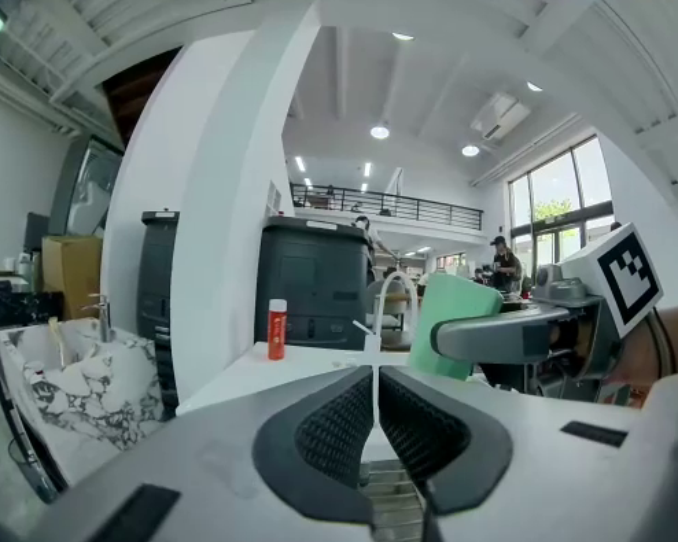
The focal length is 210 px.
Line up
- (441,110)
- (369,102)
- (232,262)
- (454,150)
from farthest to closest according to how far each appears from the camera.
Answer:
1. (454,150)
2. (369,102)
3. (441,110)
4. (232,262)

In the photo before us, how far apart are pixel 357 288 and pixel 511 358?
880 mm

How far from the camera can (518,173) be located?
14.489ft

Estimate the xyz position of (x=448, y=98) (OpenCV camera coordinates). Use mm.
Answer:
(2588, -4378, 3794)

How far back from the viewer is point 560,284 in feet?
0.363

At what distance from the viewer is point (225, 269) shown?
0.605 m

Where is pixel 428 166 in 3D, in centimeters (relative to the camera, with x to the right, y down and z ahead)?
(290.0, -348.4, 597.7)

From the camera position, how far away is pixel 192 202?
60.2 centimetres

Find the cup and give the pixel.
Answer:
(441, 301)

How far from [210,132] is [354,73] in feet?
18.131

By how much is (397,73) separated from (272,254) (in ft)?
17.587

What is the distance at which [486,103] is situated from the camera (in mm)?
3372

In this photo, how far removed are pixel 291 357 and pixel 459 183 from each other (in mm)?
7606

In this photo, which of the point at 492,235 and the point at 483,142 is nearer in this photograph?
the point at 483,142

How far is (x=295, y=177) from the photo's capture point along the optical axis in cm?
667.6

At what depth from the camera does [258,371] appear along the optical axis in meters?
0.587

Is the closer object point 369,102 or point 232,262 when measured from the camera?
point 232,262

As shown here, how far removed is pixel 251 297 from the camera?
31.65 inches
